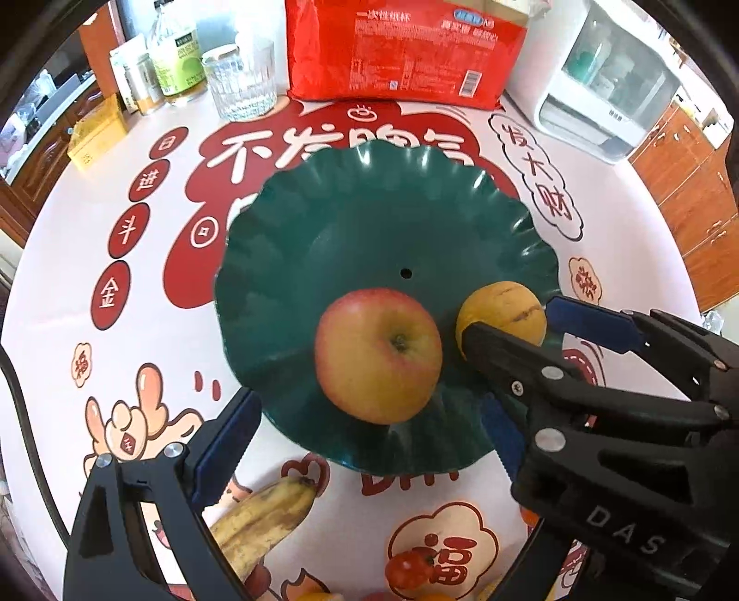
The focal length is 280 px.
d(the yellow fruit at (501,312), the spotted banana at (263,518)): 16.2 cm.
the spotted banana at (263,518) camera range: 11.0 cm.
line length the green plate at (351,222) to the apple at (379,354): 11.7 cm.
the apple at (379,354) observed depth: 11.4 cm.
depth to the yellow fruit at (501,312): 13.4 cm.
